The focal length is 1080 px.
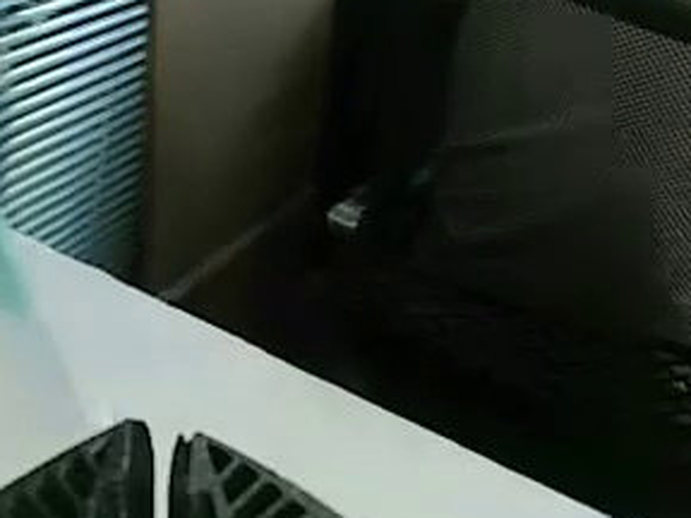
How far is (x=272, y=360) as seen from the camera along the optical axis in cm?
61.0

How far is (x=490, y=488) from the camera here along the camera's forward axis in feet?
1.88

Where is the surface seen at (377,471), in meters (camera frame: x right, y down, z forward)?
(0.017, 0.110, 0.561)

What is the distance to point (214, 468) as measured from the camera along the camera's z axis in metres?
0.13

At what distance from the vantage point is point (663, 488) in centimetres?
94.9

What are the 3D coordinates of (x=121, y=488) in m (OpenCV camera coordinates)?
(-0.026, 0.027, 0.124)

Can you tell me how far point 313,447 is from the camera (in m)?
0.56

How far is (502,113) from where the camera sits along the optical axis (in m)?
0.88

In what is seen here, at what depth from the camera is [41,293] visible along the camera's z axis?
610mm

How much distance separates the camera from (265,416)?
0.57m

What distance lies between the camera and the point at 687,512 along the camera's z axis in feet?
3.11
